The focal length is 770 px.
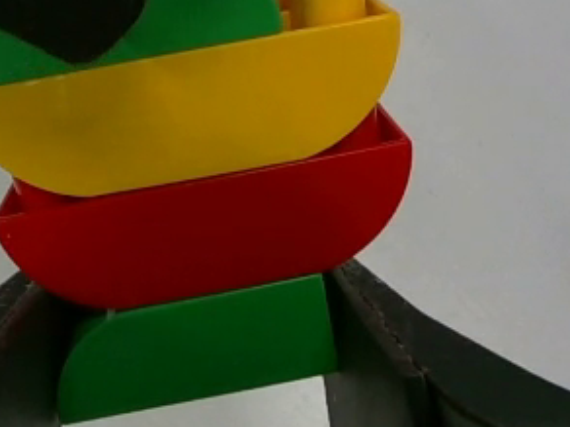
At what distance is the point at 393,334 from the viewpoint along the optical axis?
0.336ft

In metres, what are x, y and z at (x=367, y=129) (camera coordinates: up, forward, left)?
(0.013, 0.116, -0.012)

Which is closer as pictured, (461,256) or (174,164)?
(174,164)

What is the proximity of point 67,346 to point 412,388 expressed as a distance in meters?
0.069

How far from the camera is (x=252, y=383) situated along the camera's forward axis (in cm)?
13.0

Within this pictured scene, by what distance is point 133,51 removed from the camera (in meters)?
0.100

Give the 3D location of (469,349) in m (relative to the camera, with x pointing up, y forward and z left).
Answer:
(-0.016, 0.098, -0.022)

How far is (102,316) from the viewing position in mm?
122

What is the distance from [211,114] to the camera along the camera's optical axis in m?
0.106

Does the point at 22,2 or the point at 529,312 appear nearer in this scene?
the point at 22,2

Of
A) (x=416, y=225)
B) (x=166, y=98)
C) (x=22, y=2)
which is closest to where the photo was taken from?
(x=22, y=2)

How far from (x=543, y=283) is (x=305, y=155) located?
0.669 feet

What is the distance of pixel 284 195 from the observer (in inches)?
4.48

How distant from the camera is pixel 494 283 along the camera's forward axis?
289 millimetres

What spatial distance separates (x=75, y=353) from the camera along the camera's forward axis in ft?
0.400

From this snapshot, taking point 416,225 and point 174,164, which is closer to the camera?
point 174,164

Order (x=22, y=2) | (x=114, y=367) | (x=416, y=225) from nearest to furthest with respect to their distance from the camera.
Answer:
(x=22, y=2) → (x=114, y=367) → (x=416, y=225)

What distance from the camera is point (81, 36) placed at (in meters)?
0.083

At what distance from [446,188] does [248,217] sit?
0.182m

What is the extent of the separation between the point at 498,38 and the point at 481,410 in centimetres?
23.4

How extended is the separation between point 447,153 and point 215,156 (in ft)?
0.622

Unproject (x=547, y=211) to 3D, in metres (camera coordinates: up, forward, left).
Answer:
(0.001, 0.291, -0.094)
